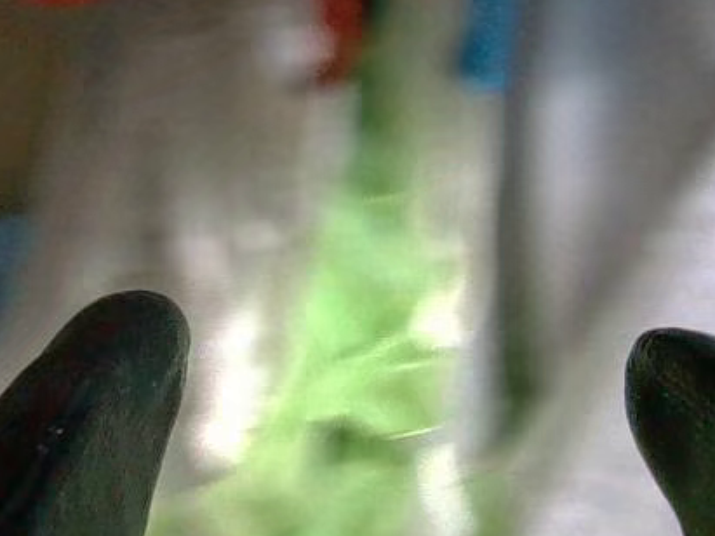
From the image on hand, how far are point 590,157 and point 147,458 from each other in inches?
6.89

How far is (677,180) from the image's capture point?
184mm

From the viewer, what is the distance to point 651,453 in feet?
0.321

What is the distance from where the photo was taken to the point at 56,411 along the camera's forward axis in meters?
0.068

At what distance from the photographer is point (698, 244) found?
0.187 m

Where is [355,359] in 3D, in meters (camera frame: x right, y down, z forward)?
(-0.001, 0.034, 0.259)

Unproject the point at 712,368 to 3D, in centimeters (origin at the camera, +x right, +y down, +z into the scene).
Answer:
(4.1, 1.2, 8.2)

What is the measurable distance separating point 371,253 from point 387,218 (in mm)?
13

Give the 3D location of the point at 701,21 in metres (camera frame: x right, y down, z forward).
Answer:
(0.091, -0.065, 0.189)

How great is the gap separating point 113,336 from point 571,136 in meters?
0.183

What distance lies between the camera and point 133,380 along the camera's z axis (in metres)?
0.080

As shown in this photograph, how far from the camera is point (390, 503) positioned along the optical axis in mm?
285

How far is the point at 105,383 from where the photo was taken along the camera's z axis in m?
0.074

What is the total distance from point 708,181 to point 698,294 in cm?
3.1

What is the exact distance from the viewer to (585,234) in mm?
219

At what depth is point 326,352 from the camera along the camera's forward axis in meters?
0.256

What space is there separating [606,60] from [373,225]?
3.58 inches
